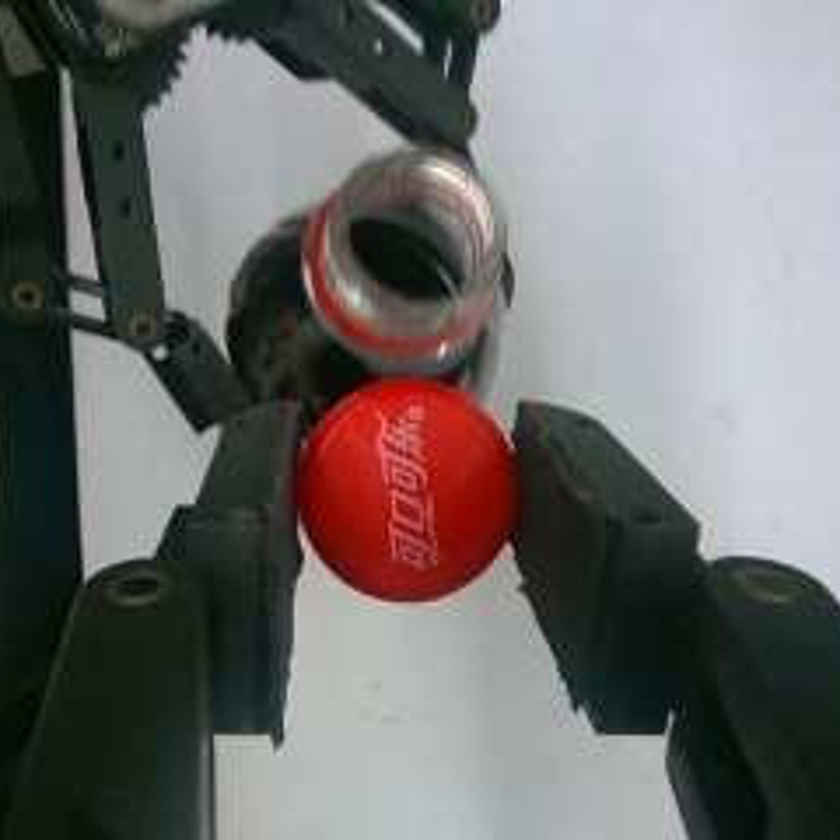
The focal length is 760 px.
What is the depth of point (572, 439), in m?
0.09
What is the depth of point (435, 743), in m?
0.31
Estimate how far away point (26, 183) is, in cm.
14.2
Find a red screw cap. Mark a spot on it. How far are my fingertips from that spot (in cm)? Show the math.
Where the fingertips would meet: at (397, 477), depth ≈ 11.2 cm
Red screw cap: at (404, 491), depth ≈ 10.0 cm
Ahead = object depth − fingertip depth = 10.0 − 11.2 = -1.2 cm
Right of the fingertips ≈ 0.0 cm
Down from the fingertips ≈ 0.1 cm
Distance = √(ahead² + right² + down²) = √((-1.2)² + 0.0² + 0.1²) = 1.2 cm
